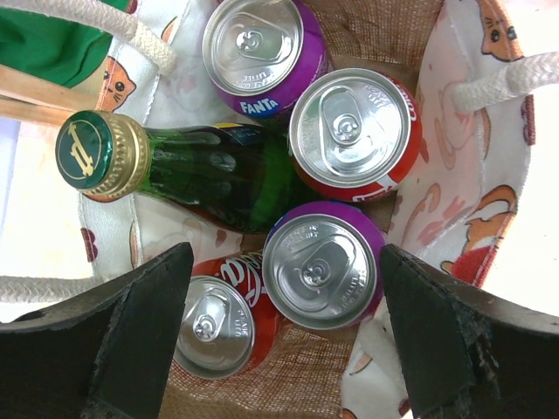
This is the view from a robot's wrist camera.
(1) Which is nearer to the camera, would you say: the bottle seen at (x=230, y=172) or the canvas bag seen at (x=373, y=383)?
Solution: canvas bag
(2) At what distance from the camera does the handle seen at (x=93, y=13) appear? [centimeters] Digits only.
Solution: 12.7
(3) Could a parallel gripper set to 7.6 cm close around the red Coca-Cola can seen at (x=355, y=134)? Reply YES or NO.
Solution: YES
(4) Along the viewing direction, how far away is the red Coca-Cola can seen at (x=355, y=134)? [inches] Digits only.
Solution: 6.0
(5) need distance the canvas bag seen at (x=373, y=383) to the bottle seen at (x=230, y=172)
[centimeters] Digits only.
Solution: 11.1
